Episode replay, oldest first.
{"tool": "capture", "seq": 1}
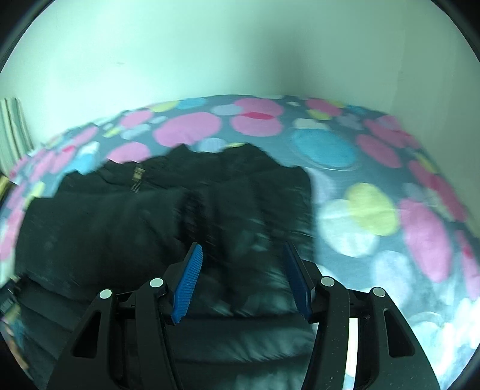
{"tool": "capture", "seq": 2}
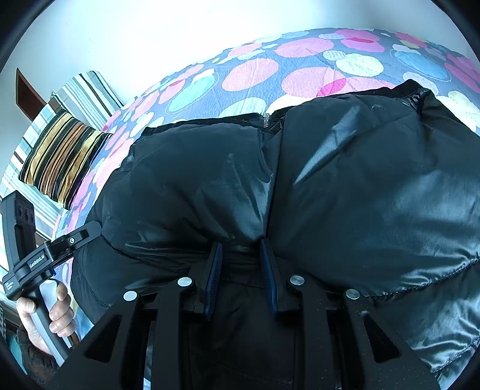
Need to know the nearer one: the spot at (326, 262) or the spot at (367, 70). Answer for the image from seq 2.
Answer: The spot at (326, 262)
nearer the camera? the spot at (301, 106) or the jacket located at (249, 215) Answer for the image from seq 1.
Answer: The jacket located at (249, 215)
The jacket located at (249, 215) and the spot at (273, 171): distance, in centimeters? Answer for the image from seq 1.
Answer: 7.5cm
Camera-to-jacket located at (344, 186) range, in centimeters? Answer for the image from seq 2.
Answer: 9.4cm
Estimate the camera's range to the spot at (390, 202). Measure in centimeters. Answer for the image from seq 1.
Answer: 24.2cm
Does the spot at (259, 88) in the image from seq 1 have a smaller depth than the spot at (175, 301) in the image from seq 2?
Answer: No
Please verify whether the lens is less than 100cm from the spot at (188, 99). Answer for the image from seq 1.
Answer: Yes
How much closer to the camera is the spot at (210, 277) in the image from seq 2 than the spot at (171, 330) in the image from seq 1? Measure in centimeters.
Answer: 3.4cm
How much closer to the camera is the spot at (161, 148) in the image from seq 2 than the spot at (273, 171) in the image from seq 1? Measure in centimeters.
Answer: 8.6cm
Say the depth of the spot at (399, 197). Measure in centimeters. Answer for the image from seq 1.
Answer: 24.9cm
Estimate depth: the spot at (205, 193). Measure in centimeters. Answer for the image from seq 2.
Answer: 12.6cm
